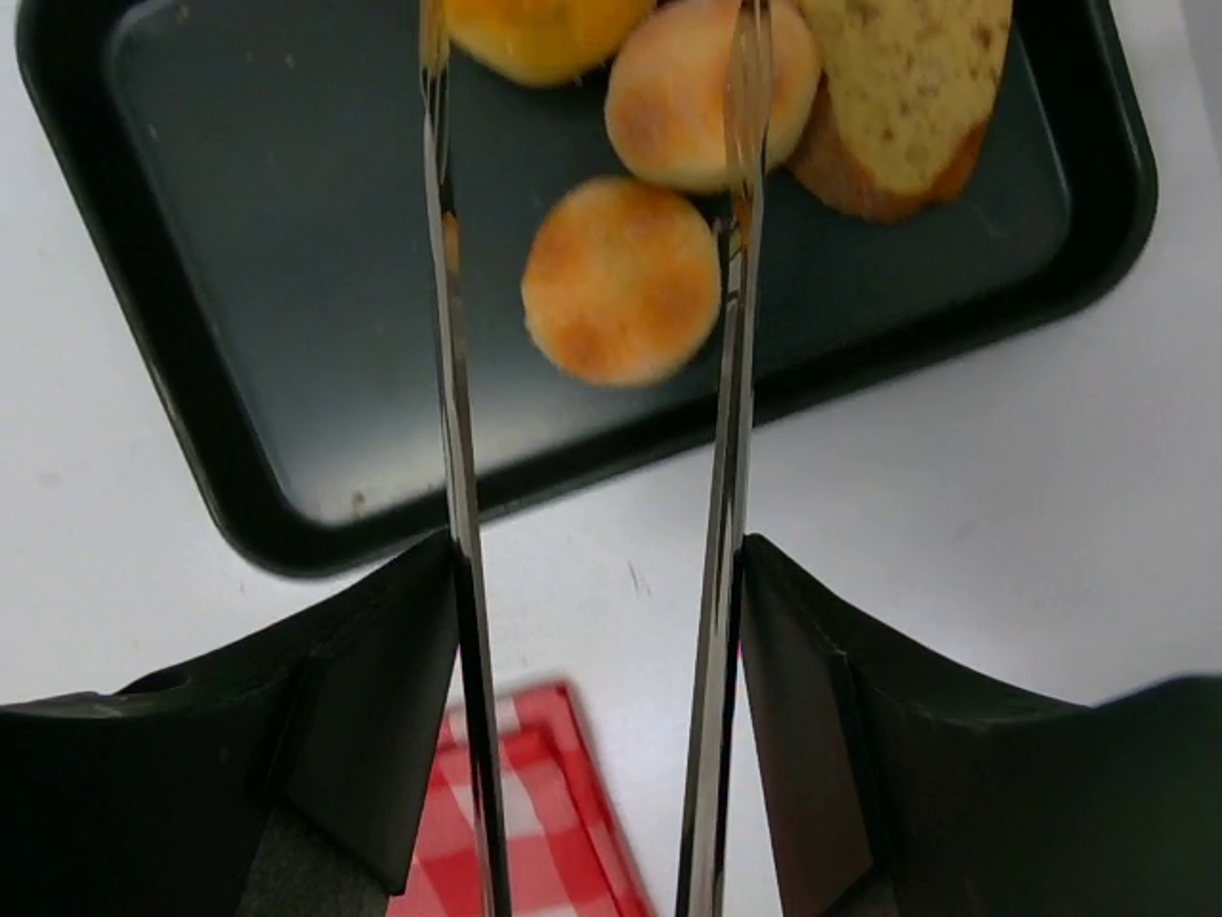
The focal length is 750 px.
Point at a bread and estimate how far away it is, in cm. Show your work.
Pixel: (621, 281)
Edges: (593, 382), (653, 187)
Size in pixels = sqrt((653 - 593)**2 + (382 - 187)**2) = 204 px
True size ~ 6.6 cm
Depth = focal length * true size / size in pixels = 750 * 6.6 / 204 = 24.3 cm
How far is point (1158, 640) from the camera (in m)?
0.272
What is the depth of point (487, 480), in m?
0.286
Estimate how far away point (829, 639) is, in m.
0.090
